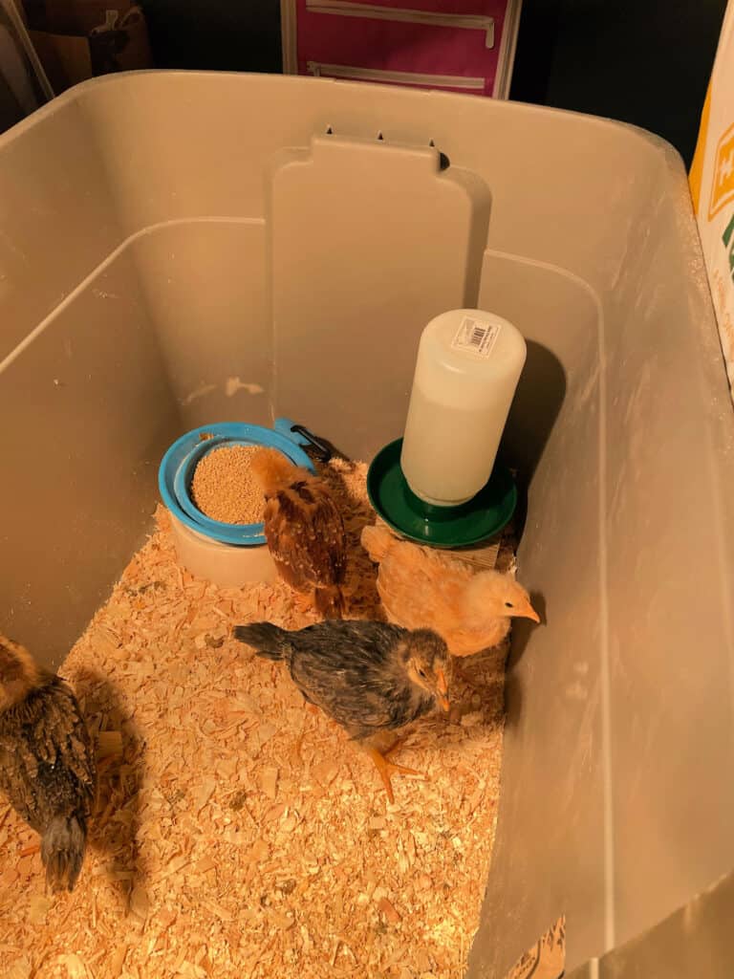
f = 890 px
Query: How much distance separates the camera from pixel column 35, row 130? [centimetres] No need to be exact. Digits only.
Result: 61
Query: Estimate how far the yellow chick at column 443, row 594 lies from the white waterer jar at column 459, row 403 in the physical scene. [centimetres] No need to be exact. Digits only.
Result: 14
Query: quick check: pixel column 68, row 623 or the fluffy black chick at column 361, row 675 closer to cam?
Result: fluffy black chick at column 361, row 675
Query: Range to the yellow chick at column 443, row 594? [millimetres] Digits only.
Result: 658
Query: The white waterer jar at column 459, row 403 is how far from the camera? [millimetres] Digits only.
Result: 652
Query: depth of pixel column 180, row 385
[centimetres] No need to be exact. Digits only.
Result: 81
